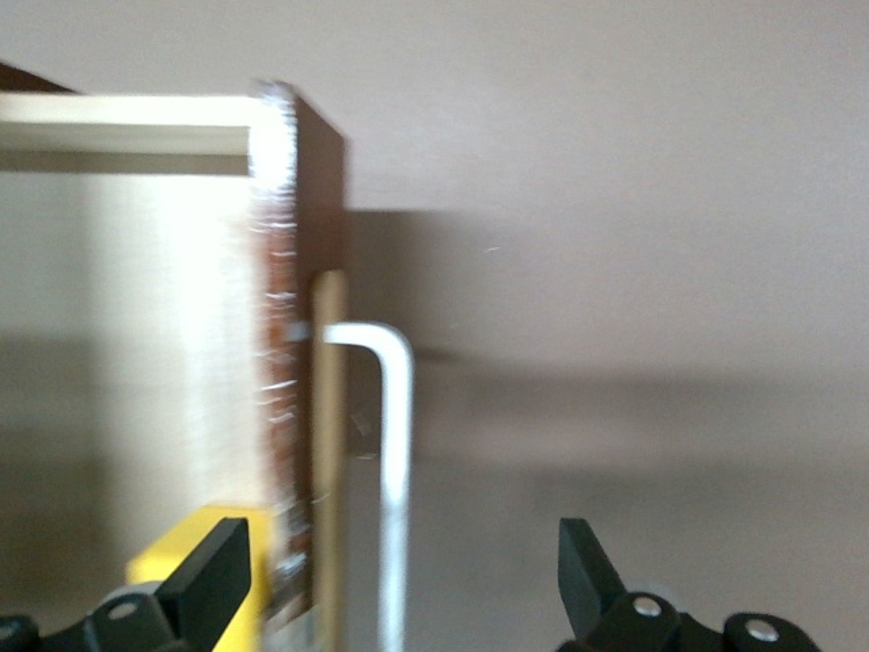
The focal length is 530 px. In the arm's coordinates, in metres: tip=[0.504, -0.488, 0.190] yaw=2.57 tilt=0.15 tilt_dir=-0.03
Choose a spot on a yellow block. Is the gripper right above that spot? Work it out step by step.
Yellow block: pixel (155, 564)
Spot straight below the gripper: (460, 376)
Offset right in the picture ≈ -0.098 m
Offset up in the picture ≈ -0.027 m
Picture right, in the arm's axes = (cos(yaw), sin(yaw)) = (cos(2.57), sin(2.57)) = (-0.841, 0.541)
Picture up, in the arm's axes = (-sin(yaw), cos(yaw)) = (-0.541, -0.841)
Move = offset right × picture right + offset up × picture up = -0.098 × (-0.841, 0.541) + (-0.027) × (-0.541, -0.841) = (0.097, -0.030) m
Goal = tip + move = (0.504, -0.488) + (0.097, -0.030) = (0.601, -0.518) m
Distance to move = √(0.097² + (-0.030)²) = 0.102 m
Lined up (within 0.02 m)? 0.102 ≥ 0.02, so no
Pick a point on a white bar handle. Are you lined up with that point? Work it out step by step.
White bar handle: pixel (378, 338)
Spot straight below the gripper: (460, 376)
Offset right in the picture ≈ -0.018 m
Offset up in the picture ≈ 0.052 m
Picture right, in the arm's axes = (cos(yaw), sin(yaw)) = (cos(2.57), sin(2.57)) = (-0.841, 0.541)
Picture up, in the arm's axes = (-sin(yaw), cos(yaw)) = (-0.541, -0.841)
Move = offset right × picture right + offset up × picture up = -0.018 × (-0.841, 0.541) + 0.052 × (-0.541, -0.841) = (-0.013, -0.053) m
Goal = tip + move = (0.504, -0.488) + (-0.013, -0.053) = (0.491, -0.541) m
Distance to move = √((-0.013)² + (-0.053)²) = 0.055 m
Lined up (within 0.02 m)? 0.055 ≥ 0.02, so no
